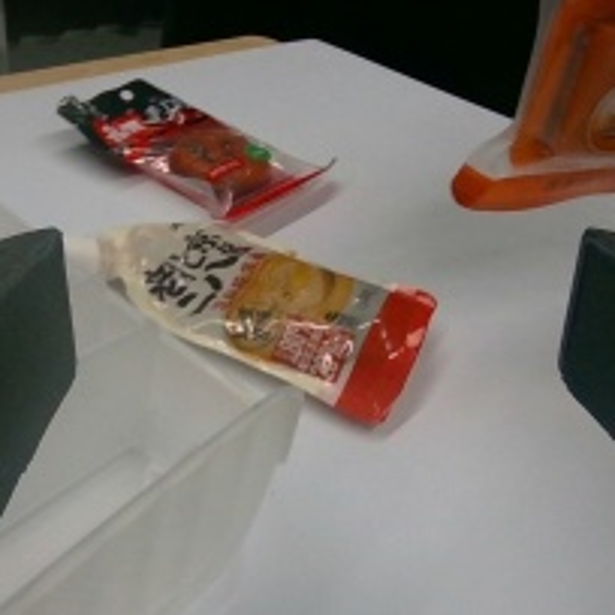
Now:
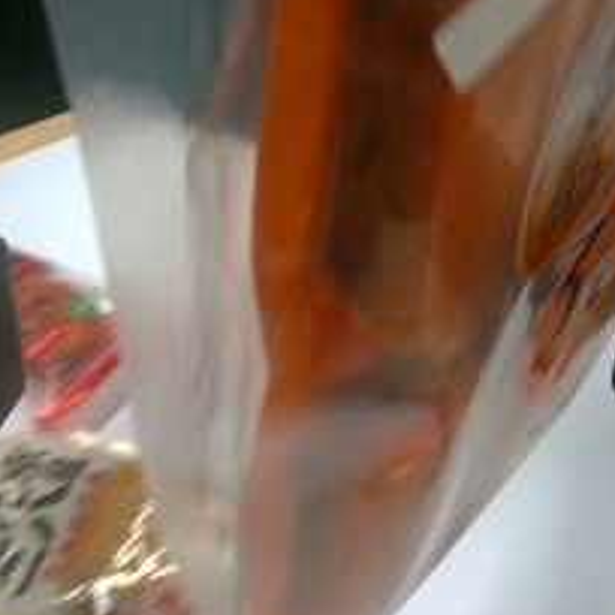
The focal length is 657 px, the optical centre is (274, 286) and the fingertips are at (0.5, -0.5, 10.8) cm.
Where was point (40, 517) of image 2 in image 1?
[212, 275]
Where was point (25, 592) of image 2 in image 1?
[199, 313]
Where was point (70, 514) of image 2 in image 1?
[235, 275]
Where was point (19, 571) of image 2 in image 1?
[194, 302]
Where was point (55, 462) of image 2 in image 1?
[226, 245]
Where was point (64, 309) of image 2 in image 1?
[244, 150]
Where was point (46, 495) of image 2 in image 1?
[218, 261]
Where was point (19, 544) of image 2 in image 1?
[195, 288]
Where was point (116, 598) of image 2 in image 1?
[265, 328]
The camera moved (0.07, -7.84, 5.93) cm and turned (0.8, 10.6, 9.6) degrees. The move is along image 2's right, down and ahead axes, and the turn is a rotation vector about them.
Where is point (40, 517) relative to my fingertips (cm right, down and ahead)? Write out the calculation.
Match in image 1: (212, 275)
Lens distortion: small
With the camera's turn undone = (212, 275) rotated by (-0.8, -10.6, -9.6) degrees = (86, 305)
Parallax in y = 305 - 517 = -212 px
Pixels from centre = 305 - 286 = 19 px
Depth = (focal length * move down - pixels from centre * move ahead) / parallax = (657 * (-7.84) - 19 * 5.93) / (-212) = (-5150.88 - 112.67) / (-212) = -5263.55 / (-212) = 24.8 cm
Right of the camera = (x - centre x) * depth / focal length = (40 - 274) * 24.8 / 657 = -8.8 cm
Down from the camera = (y - centre y) * depth / focal length = (517 - 286) * 24.8 / 657 = 8.7 cm
From the fingertips = (right, down, depth) - fingertips = (-8.8, 8.7, 24.8) - (0.5, -0.5, 10.8) = (-9.3, 9.2, 14.0) cm
If I closed now, would that point be between the fingertips? no
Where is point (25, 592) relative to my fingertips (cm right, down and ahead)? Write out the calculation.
Match in image 1: (199, 313)
Lens distortion: small
With the camera's turn undone = (199, 313) rotated by (-0.8, -10.6, -9.6) degrees = (79, 346)
Parallax in y = 346 - 592 = -246 px
Pixels from centre = 346 - 286 = 60 px
Depth = (focal length * move down - pixels from centre * move ahead) / parallax = (657 * (-7.84) - 60 * 5.93) / (-246) = (-5150.88 - 355.8) / (-246) = -5506.68 / (-246) = 22.4 cm
Right of the camera = (x - centre x) * depth / focal length = (25 - 274) * 22.4 / 657 = -8.5 cm
Down from the camera = (y - centre y) * depth / focal length = (592 - 286) * 22.4 / 657 = 10.4 cm
From the fingertips = (right, down, depth) - fingertips = (-8.5, 10.4, 22.4) - (0.5, -0.5, 10.8) = (-9.0, 10.9, 11.6) cm
If I closed now, would that point be between the fingertips? no
